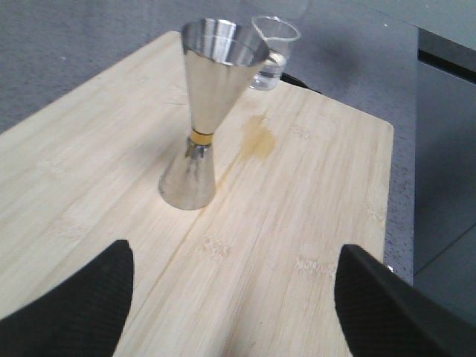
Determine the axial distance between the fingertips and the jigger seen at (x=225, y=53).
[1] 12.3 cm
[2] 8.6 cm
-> [1] 12.3 cm
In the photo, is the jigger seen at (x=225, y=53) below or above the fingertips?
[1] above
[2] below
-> [1] above
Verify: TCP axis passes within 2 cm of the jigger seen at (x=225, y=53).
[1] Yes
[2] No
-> [2] No
